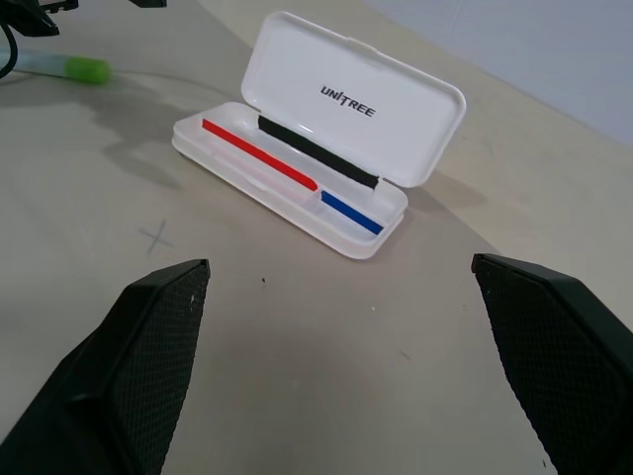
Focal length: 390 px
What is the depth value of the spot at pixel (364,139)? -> Approx. 12.4 in
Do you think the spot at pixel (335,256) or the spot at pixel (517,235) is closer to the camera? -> The spot at pixel (335,256)
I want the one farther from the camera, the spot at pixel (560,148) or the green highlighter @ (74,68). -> The spot at pixel (560,148)
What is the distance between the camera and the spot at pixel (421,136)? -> Approx. 11.5 in
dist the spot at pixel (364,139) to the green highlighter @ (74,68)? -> Approx. 11.4 in
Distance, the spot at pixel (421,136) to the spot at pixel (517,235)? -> Approx. 5.2 in
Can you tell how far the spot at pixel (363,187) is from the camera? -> Approx. 13.3 in
